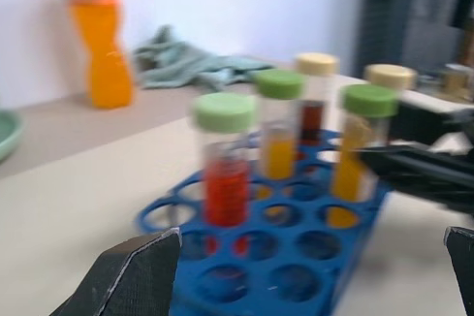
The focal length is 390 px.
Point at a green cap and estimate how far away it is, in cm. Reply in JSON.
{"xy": [225, 113], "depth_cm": 19.9}
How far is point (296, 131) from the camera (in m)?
0.28
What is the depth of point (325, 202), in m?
0.27
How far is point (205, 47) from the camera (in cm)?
75.5
